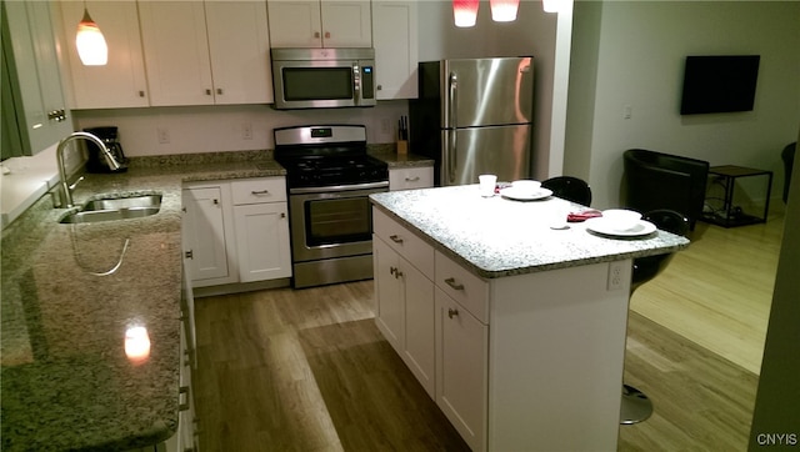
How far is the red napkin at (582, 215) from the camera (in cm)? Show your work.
Opposite edges: (566, 218), (602, 213)
Real size ≈ 15.2 cm
Apparent size = √((602 − 566)² + (218 − 213)²) = 36 px
Focal length ≈ 540 px
Depth = focal length × real size / apparent size = 540 × 15.2 / 36 = 228.0 cm
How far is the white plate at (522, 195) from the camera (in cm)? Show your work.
Opposite edges: (499, 193), (552, 194)
Real size ≈ 26.0 cm
Apparent size = √((552 − 499)² + (194 − 193)²) = 53 px
Depth = focal length × real size / apparent size = 540 × 26.0 / 53 = 264.9 cm
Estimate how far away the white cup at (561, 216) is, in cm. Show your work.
Opposite edges: (558, 198), (558, 230)
Real size ≈ 13.8 cm
Apparent size = 230 − 198 = 32 px
Depth = focal length × real size / apparent size = 540 × 13.8 / 32 = 232.9 cm
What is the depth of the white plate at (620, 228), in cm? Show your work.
Opposite edges: (586, 227), (656, 229)
Real size ≈ 27.1 cm
Apparent size = √((656 − 586)² + (229 − 227)²) = 70 px
Depth = focal length × real size / apparent size = 540 × 27.1 / 70 = 209.1 cm
